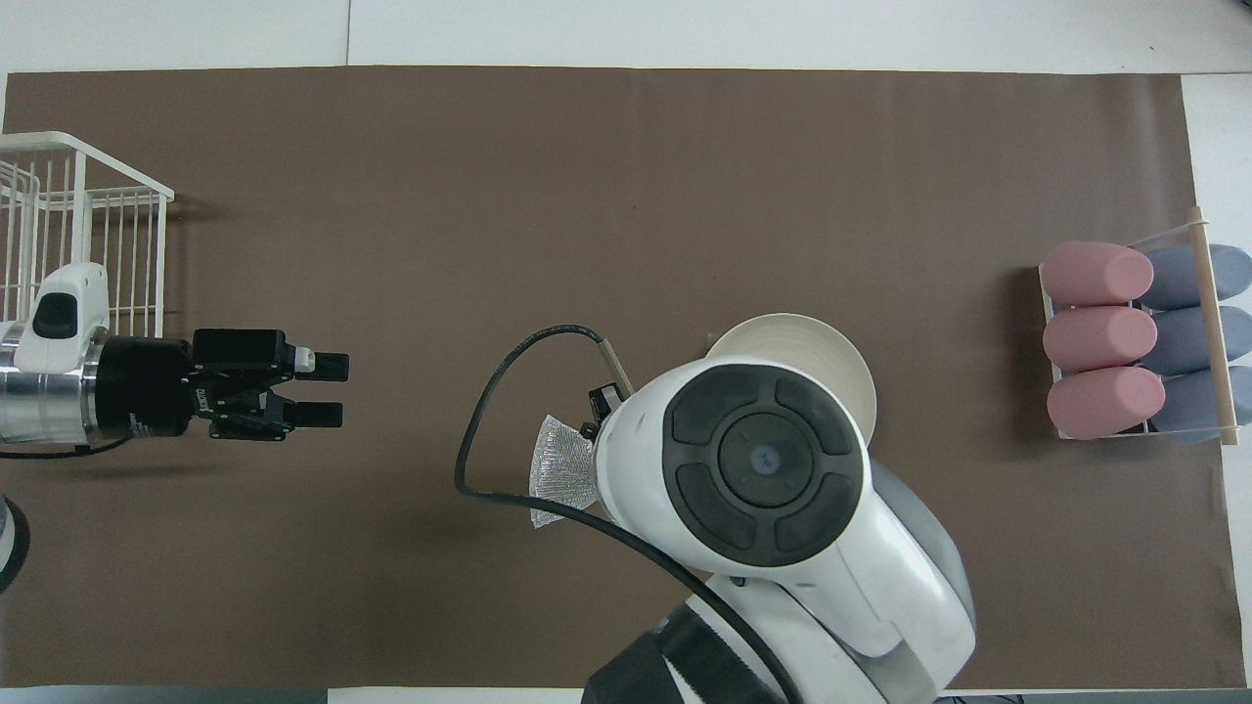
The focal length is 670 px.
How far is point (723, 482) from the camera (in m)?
0.22
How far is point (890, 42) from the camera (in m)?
0.91
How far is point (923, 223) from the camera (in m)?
0.88
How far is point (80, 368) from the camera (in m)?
0.46
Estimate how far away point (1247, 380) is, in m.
0.69
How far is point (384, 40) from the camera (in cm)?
90.9
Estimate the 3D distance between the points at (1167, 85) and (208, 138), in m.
1.28
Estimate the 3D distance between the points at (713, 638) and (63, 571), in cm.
92.7
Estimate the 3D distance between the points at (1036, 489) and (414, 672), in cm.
80.3
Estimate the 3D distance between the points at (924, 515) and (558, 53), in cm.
81.7
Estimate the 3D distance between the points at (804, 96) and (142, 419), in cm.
81.6
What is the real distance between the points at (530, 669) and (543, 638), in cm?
4.1
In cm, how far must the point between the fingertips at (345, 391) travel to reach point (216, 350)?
11.0
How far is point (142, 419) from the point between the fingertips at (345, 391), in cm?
13.9
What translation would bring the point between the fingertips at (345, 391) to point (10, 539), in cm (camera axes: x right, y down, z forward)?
-21.4, 10.3, -7.3
